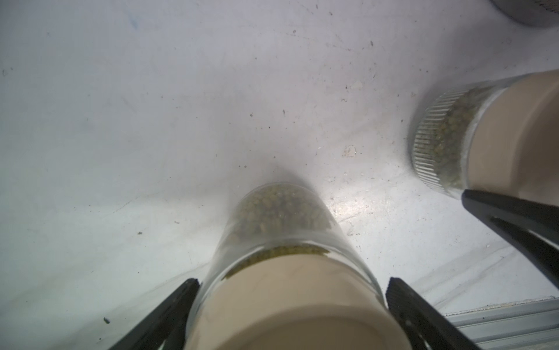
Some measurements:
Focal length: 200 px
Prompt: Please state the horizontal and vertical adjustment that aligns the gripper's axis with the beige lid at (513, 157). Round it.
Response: right: 11 cm / up: 5 cm

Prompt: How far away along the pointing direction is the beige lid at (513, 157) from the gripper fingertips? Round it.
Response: around 3 cm

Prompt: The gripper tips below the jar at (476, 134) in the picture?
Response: yes

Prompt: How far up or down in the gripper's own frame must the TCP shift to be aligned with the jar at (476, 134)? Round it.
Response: up: 6 cm

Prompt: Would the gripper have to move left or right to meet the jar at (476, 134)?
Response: right

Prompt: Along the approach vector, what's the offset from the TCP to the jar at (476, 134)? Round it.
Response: around 5 cm

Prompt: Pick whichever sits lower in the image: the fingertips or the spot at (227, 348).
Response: the spot at (227, 348)

